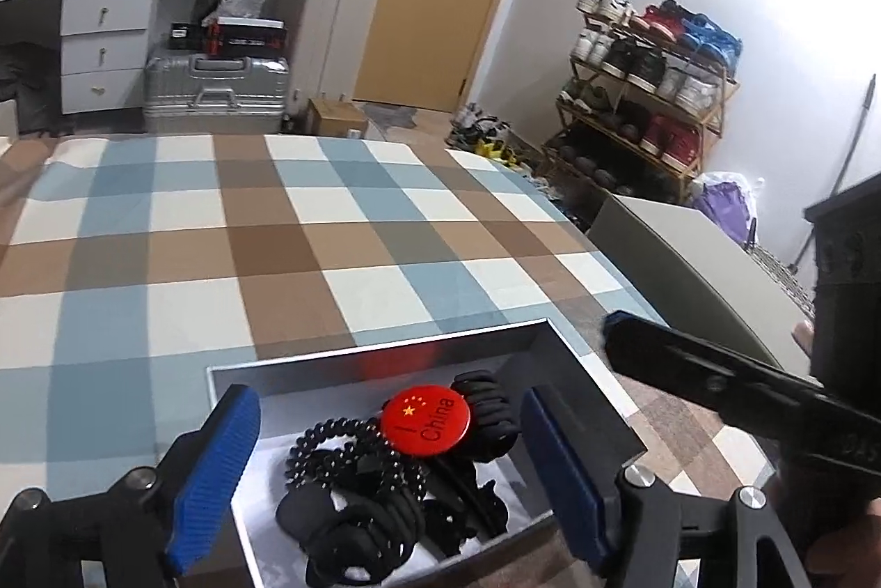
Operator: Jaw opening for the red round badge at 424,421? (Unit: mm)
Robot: 42 mm
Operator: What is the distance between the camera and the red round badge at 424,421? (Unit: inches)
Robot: 7.6 in
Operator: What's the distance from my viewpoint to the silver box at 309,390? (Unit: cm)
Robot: 18.3 cm
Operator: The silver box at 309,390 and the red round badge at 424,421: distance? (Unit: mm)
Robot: 55 mm
